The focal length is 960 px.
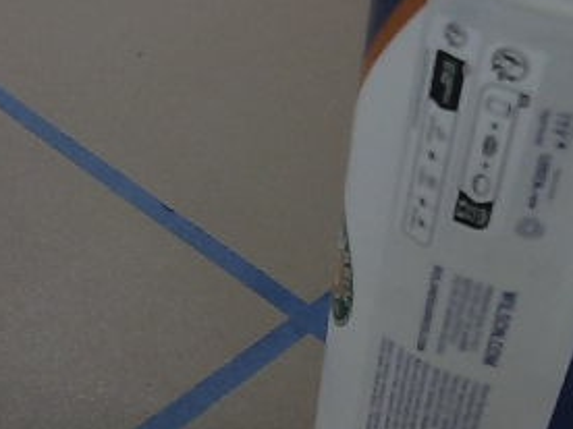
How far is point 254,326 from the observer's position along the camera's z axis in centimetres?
35.8

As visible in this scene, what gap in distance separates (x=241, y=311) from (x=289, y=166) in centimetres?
9.2

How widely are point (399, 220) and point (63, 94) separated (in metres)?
0.315

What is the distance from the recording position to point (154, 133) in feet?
1.464

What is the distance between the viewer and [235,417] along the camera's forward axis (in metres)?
0.326

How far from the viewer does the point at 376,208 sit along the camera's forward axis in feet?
0.617

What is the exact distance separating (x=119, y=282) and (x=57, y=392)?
5.4 cm

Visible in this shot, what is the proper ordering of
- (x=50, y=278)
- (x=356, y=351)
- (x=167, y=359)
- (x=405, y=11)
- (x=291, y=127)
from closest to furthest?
(x=405, y=11) < (x=356, y=351) < (x=167, y=359) < (x=50, y=278) < (x=291, y=127)

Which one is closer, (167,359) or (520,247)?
(520,247)

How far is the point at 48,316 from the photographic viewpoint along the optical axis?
0.357 m

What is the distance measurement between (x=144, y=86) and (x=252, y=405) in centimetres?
20.2

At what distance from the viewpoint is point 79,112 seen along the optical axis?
0.454m

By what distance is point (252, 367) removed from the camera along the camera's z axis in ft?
1.126

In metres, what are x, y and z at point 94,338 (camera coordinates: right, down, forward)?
(-0.068, 0.044, 0.350)

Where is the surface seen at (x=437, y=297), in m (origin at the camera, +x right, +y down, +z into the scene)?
(0.029, 0.016, 0.186)

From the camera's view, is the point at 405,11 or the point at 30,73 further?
the point at 30,73

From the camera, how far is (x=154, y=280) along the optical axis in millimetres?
374

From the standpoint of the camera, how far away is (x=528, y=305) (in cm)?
17.9

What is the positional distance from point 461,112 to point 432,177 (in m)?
0.015

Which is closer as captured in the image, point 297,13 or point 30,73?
point 30,73

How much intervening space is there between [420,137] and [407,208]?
0.63 inches

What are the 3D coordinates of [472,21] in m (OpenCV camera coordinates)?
(0.030, -0.031, 0.151)

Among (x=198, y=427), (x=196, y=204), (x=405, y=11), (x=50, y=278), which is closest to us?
(x=405, y=11)
